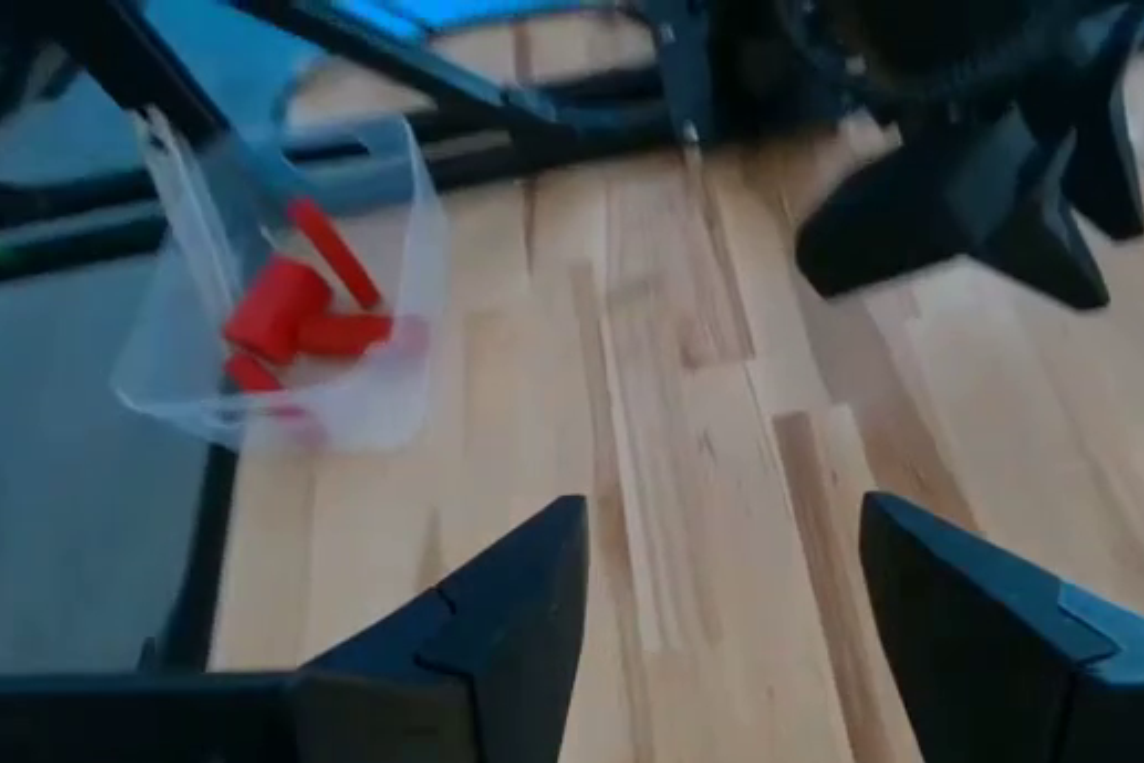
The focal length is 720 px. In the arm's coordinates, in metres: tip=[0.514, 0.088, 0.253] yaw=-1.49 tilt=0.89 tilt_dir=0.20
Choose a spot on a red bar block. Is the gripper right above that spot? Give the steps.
Red bar block: at (333, 335)
Going straight down, the gripper lands at: (769, 718)
Offset right in the image ≈ -0.256 m
Offset up in the image ≈ 0.219 m
Image right, in the arm's axes = (cos(yaw), sin(yaw)) = (cos(-1.49), sin(-1.49)) = (0.081, -0.997)
Image up, in the arm's axes = (-sin(yaw), cos(yaw)) = (0.997, 0.081)
Move = offset right × image right + offset up × image up = -0.256 × (0.081, -0.997) + 0.219 × (0.997, 0.081) = (0.198, 0.273) m
New position = tip + move = (0.514, 0.088) + (0.198, 0.273) = (0.712, 0.361) m
Distance to move = √(0.198² + 0.273²) = 0.337 m
Lined up (within 0.02 m)? 0.337 ≥ 0.02, so no
